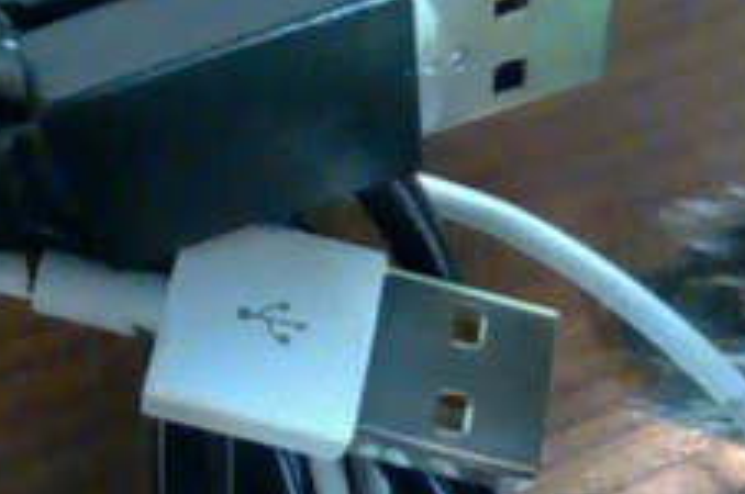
Question: In the real world, how wide is the USB plug at pixel 334,357? Reply in plain English.
Answer: 1.5 centimeters

Question: What is the maximum extent of the USB plug at pixel 334,357? Reply in plain English.
Answer: Roughly 2.8 centimeters at its longest.

Question: If I'm looking through this camera, how far away is the USB plug at pixel 334,357? Reply in plain English.
Answer: 7.5 centimeters from the camera.

